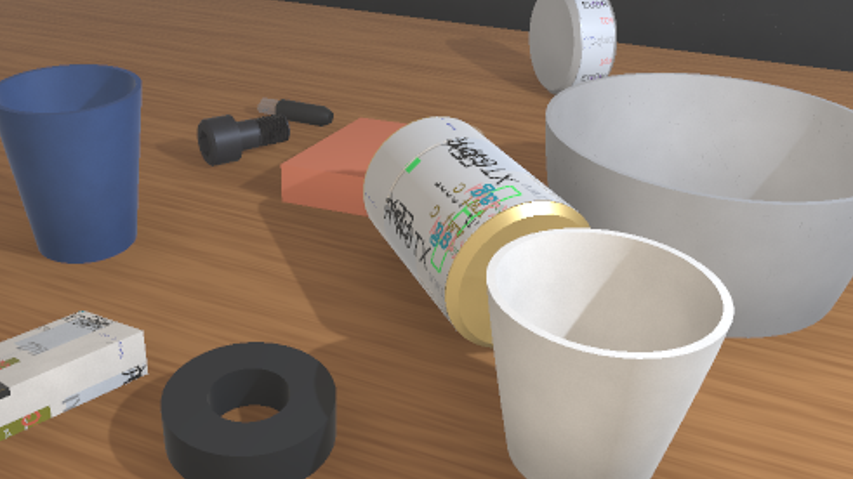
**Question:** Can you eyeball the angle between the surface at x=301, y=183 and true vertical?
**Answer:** ~0°

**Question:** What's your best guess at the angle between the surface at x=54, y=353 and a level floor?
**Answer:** ~20°

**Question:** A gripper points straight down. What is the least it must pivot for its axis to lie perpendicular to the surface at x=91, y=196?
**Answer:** ~83°

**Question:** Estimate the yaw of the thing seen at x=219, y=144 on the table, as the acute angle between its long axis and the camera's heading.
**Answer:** ~54°

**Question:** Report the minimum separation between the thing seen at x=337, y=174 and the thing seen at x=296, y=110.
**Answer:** ~14 mm

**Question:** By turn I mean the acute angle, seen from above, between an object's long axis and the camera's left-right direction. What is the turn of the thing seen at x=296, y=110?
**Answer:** ~20°

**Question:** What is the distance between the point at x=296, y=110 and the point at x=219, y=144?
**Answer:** ~93 mm

